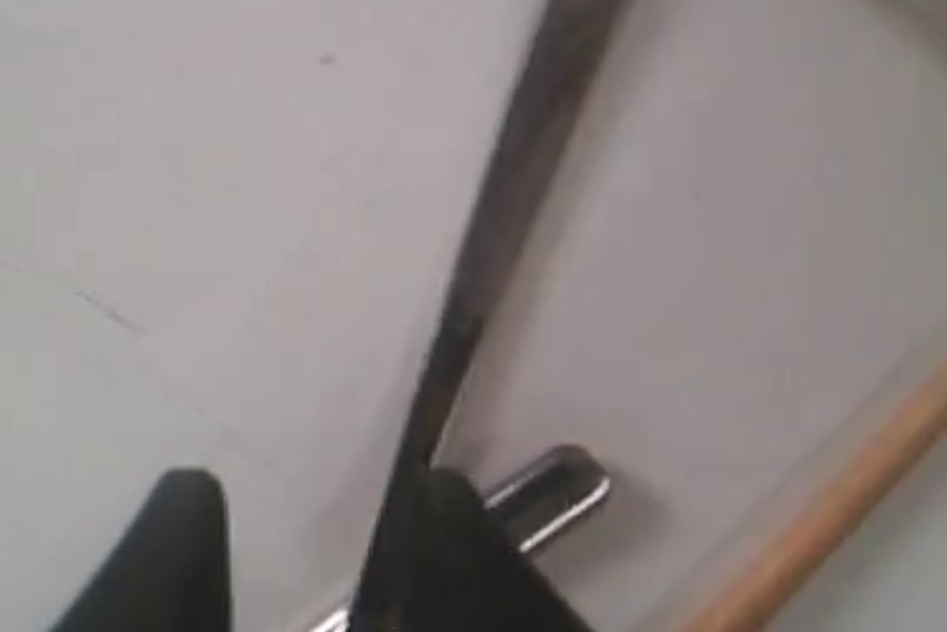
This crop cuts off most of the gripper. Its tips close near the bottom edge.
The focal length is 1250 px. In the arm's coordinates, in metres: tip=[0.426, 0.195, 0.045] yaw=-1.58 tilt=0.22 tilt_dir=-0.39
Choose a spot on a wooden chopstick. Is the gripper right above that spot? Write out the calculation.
Wooden chopstick: pixel (735, 618)
Spot straight below the gripper: (279, 501)
Gap right in the picture ≈ 0.061 m
Gap up in the picture ≈ -0.016 m
Picture right, in the arm's axes = (cos(yaw), sin(yaw)) = (cos(-1.58), sin(-1.58)) = (-0.009, -1.000)
Picture up, in the arm's axes = (-sin(yaw), cos(yaw)) = (1.000, -0.009)
Move = gap right * picture right + gap up * picture up = 0.061 * (-0.009, -1.000) + (-0.016) * (1.000, -0.009) = (-0.017, -0.061) m
Target = tip + move = (0.426, 0.195) + (-0.017, -0.061) = (0.409, 0.134) m
Length of the move = sqrt((-0.017)^2 + (-0.061)^2) = 0.063 m
Lined up (within 0.02 m)? 0.063 >= 0.02, so no
